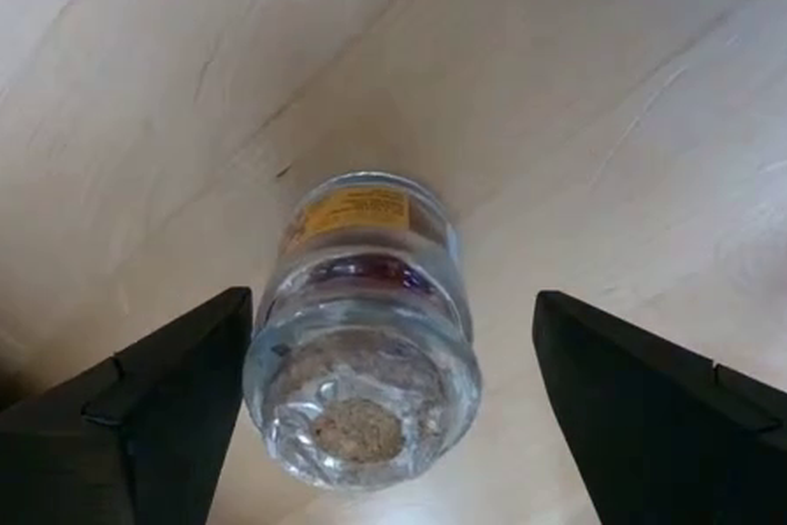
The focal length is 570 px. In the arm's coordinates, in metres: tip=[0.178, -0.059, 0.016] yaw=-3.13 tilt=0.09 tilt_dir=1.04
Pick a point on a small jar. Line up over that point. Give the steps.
Small jar: pixel (362, 378)
Going straight down, the gripper lands at: (391, 313)
Gap right in the image: about -0.006 m
Gap up in the image: about 0.006 m, after correcting for the viewing angle (in raw pixels, the point is below the landing spot)
Image right, in the arm's axes = (cos(yaw), sin(yaw)) = (cos(-3.13), sin(-3.13)) = (-1.000, -0.012)
Image up, in the arm's axes = (-sin(yaw), cos(yaw)) = (0.012, -1.000)
Move = gap right * image right + gap up * image up = -0.006 * (-1.000, -0.012) + 0.006 * (0.012, -1.000) = (0.006, -0.006) m
Target = tip + move = (0.178, -0.059) + (0.006, -0.006) = (0.184, -0.065) m
Distance to move = sqrt(0.006^2 + (-0.006)^2) = 0.008 m
Lined up before moving (within 0.02 m)? 0.008 < 0.02, so yes
